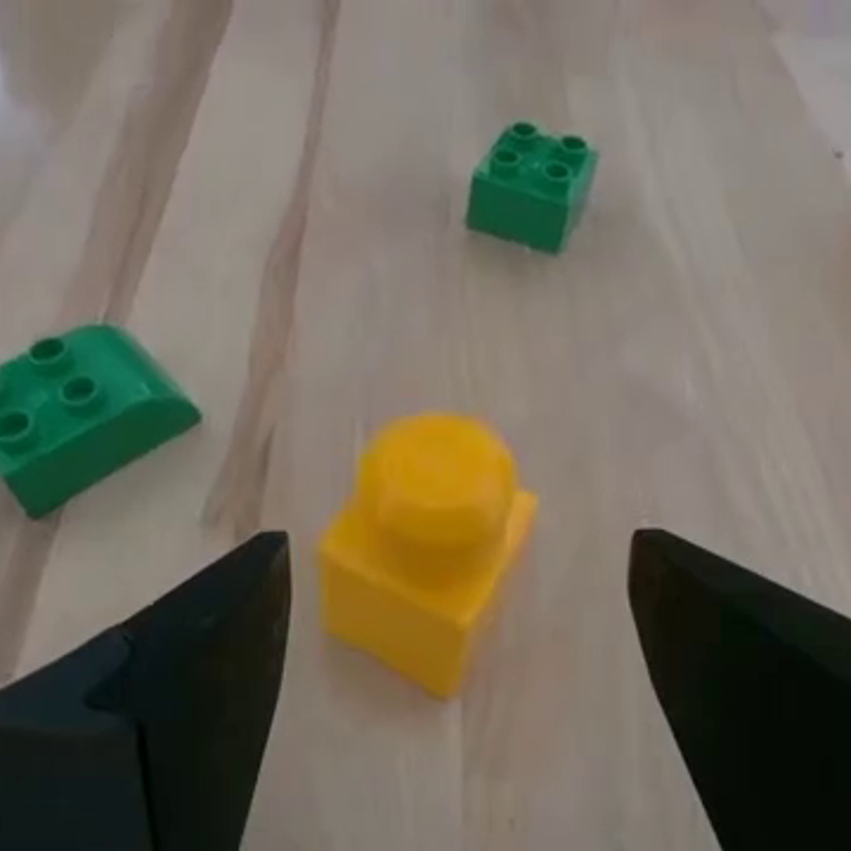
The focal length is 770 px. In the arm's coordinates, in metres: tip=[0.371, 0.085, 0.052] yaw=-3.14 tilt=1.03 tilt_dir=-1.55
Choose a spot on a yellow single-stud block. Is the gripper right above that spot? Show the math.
Yellow single-stud block: at (424, 535)
Spot straight below the gripper: (456, 578)
Gap right in the image ~ -0.005 m
Gap up in the image ~ 0.002 m
Image right, in the arm's axes = (cos(yaw), sin(yaw)) = (cos(-3.14), sin(-3.14)) = (-1.000, -0.002)
Image up, in the arm's axes = (-sin(yaw), cos(yaw)) = (0.002, -1.000)
Move = gap right * image right + gap up * image up = -0.005 * (-1.000, -0.002) + 0.002 * (0.002, -1.000) = (0.005, -0.002) m
New position = tip + move = (0.371, 0.085) + (0.005, -0.002) = (0.376, 0.083) m
Distance to move = sqrt(0.005**2 + (-0.002)**2) = 0.005 m
Lined up (within 0.02 m)? 0.005 < 0.02, so yes
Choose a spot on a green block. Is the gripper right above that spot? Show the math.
Green block: at (79, 405)
Spot straight below the gripper: (456, 578)
Gap right in the image ~ -0.076 m
Gap up in the image ~ 0.051 m
Image right, in the arm's axes = (cos(yaw), sin(yaw)) = (cos(-3.14), sin(-3.14)) = (-1.000, -0.002)
Image up, in the arm's axes = (-sin(yaw), cos(yaw)) = (0.002, -1.000)
Move = gap right * image right + gap up * image up = -0.076 * (-1.000, -0.002) + 0.051 * (0.002, -1.000) = (0.076, -0.051) m
New position = tip + move = (0.371, 0.085) + (0.076, -0.051) = (0.447, 0.034) m
Distance to move = sqrt(0.076**2 + (-0.051)**2) = 0.092 m
Lined up (within 0.02 m)? 0.092 >= 0.02, so no
